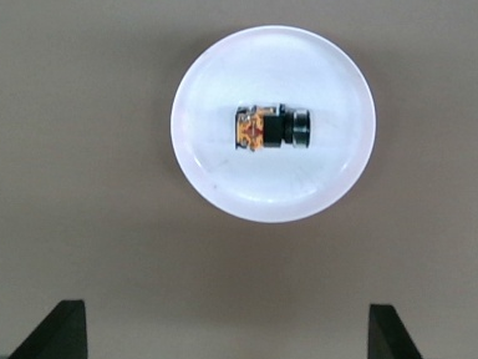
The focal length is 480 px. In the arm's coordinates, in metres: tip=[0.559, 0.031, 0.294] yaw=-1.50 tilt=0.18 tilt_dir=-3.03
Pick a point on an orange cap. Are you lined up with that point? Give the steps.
Orange cap: pixel (270, 129)
Spot straight below the gripper: (245, 117)
Gap right in the picture ≈ 0.021 m
Gap up in the picture ≈ -0.010 m
Picture right, in the arm's axes = (cos(yaw), sin(yaw)) = (cos(-1.50), sin(-1.50)) = (0.071, -0.997)
Picture up, in the arm's axes = (-sin(yaw), cos(yaw)) = (0.997, 0.071)
Move = gap right * picture right + gap up * picture up = 0.021 * (0.071, -0.997) + (-0.010) * (0.997, 0.071) = (-0.008, -0.022) m
New position = tip + move = (0.559, 0.031) + (-0.008, -0.022) = (0.551, 0.009) m
Distance to move = sqrt((-0.008)^2 + (-0.022)^2) = 0.023 m
Lined up (within 0.02 m)? 0.023 >= 0.02, so no
